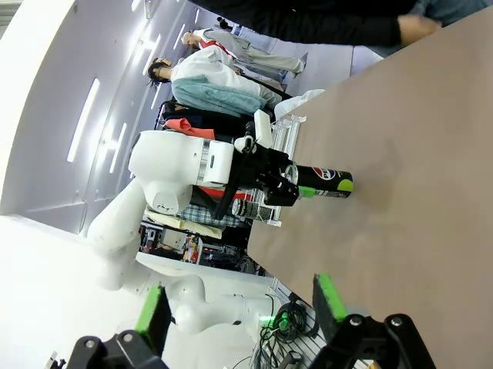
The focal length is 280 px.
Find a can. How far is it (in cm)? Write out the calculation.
Pixel: (316, 181)
Opposite edges: (317, 195), (320, 167)
Span in the image = √((320 - 317)² + (195 - 167)²) = 28 px
Real span ≈ 5.7 cm
Distance from the camera = focal length · real span / span in the image = 280 · 5.7 / 28 = 57.0 cm
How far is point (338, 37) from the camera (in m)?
0.57
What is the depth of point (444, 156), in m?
0.35
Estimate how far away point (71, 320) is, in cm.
119.2
